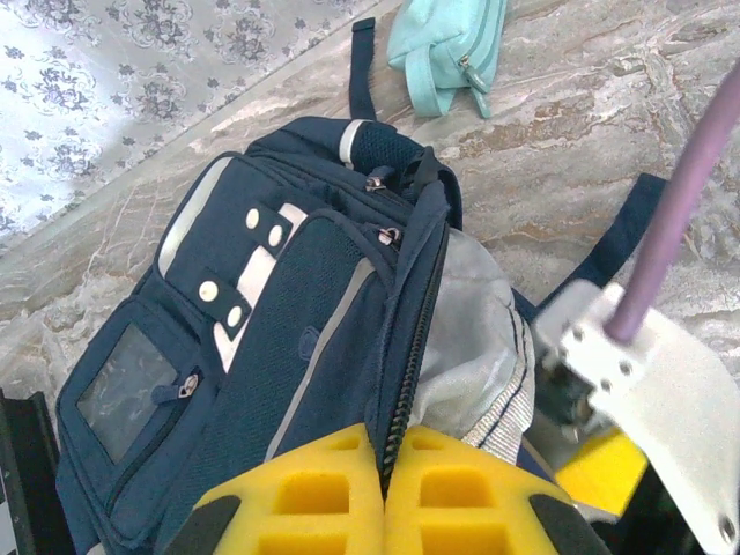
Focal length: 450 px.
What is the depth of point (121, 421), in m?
0.332
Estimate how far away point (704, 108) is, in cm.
36.5
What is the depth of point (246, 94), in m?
0.516
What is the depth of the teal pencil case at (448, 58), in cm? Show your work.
Physical size ≈ 10.0 cm
Endpoints: (387, 57), (497, 59)
Size in the image = √((497 - 387)² + (59 - 57)²) = 110 px
Distance from the camera = focal length × physical size / size in the image = 450 × 10.0 / 110 = 40.9 cm
